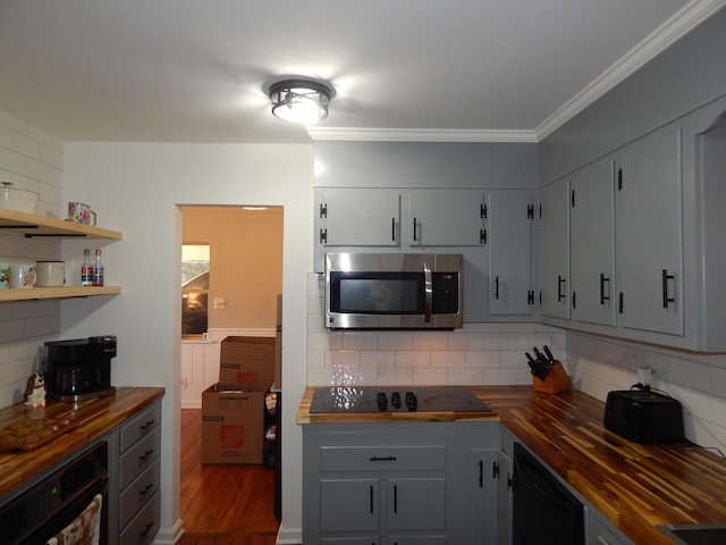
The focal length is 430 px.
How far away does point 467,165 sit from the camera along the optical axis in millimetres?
2539

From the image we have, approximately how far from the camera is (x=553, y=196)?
2.39 metres

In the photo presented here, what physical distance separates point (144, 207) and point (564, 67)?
7.91 feet

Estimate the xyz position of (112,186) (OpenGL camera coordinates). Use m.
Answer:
(-1.56, 0.53, -2.68)

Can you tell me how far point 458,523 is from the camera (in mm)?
2186

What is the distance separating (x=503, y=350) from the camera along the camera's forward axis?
2.79 metres

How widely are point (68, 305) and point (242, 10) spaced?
86.2 inches

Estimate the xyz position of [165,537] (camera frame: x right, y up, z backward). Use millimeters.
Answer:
(-1206, -1613, -2619)

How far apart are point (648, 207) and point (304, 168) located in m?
1.86

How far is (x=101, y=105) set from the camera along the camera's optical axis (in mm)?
2111

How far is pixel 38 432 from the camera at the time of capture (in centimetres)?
182

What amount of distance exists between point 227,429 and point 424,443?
2.15 metres

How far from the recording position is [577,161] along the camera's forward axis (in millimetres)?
2131

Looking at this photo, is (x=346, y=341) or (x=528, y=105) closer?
(x=528, y=105)

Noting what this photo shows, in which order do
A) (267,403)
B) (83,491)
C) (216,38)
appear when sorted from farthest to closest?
(267,403) → (83,491) → (216,38)

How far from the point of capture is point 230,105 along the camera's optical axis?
2.10m

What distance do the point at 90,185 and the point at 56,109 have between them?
593 millimetres

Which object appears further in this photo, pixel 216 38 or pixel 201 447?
pixel 201 447

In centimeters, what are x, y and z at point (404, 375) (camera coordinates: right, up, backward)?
(27, -66, -276)

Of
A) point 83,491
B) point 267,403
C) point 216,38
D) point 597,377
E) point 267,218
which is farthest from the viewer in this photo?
point 267,218

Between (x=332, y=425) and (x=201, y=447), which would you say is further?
(x=201, y=447)

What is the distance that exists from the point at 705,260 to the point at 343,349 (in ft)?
6.26

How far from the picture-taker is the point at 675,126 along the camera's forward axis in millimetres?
1477
